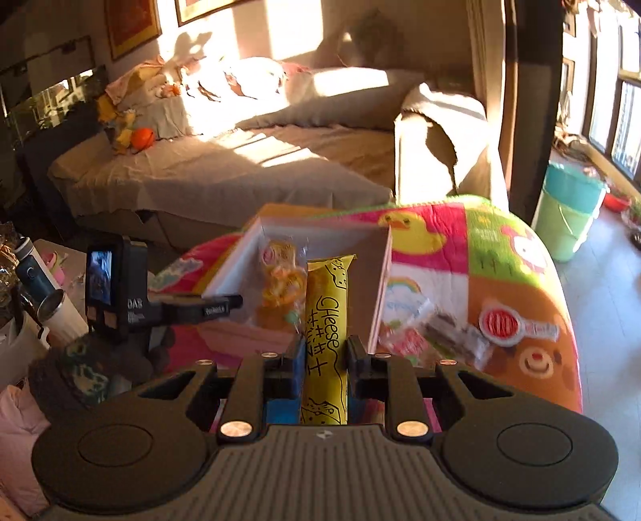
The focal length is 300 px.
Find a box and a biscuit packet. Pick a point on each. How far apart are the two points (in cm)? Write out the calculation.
Box: pixel (325, 239), depth ≈ 42.6 cm
Biscuit packet: pixel (323, 400), depth ≈ 11.2 cm
Difference across the image ≈ 9.6 cm
Depth difference = 42.6 - 11.2 = 31.4 cm
Total distance = √(difference across the image² + depth difference²) = √(9.6² + 31.4²) = 32.8 cm
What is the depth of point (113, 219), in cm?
141.0
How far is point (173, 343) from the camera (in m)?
0.289
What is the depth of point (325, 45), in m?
1.211
